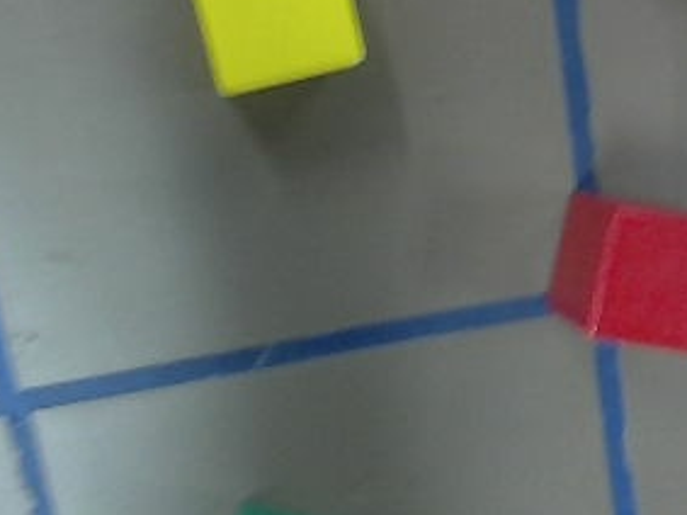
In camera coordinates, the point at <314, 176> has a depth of 17.8 in.
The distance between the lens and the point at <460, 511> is 19.3 in.
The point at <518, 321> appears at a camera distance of 18.7 in.
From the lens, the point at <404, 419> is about 18.8 in away.
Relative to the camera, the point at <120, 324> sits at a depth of 18.0 in.
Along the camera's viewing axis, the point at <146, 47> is 17.0 in out.
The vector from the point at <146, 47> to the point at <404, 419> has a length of 7.3 in.
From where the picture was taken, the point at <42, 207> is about 17.4 in away.
